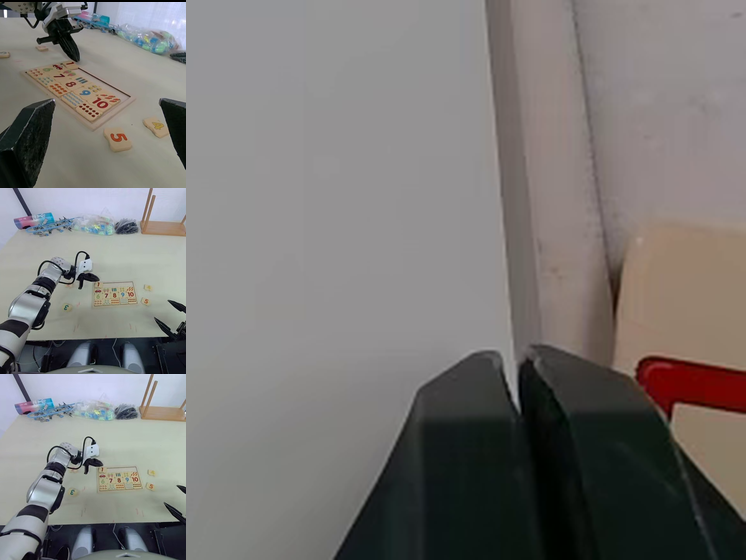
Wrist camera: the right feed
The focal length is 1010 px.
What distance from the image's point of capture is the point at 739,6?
0.13 metres

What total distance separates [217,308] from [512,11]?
2.18 inches

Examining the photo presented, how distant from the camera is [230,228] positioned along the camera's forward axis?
0.415 ft

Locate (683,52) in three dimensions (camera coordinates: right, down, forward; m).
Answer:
(0.028, -0.029, 0.130)

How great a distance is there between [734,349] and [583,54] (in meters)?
0.04

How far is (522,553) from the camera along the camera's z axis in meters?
0.07

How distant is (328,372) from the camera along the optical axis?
11.7cm

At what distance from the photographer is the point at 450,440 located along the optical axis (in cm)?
7.9

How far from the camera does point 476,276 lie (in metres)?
0.12

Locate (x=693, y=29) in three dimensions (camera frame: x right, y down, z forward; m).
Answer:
(0.029, -0.032, 0.131)

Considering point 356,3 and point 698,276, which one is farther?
point 356,3

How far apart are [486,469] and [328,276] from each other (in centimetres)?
5.2

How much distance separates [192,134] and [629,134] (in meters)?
0.06

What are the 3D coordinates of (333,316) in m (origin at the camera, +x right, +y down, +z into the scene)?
(-0.016, 0.004, 0.120)

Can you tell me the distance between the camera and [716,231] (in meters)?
0.12

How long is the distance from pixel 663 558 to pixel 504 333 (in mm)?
51

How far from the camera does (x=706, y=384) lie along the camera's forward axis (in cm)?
10.9

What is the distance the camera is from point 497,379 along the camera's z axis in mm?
93

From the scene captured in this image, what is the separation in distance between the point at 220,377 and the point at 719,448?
0.187 feet
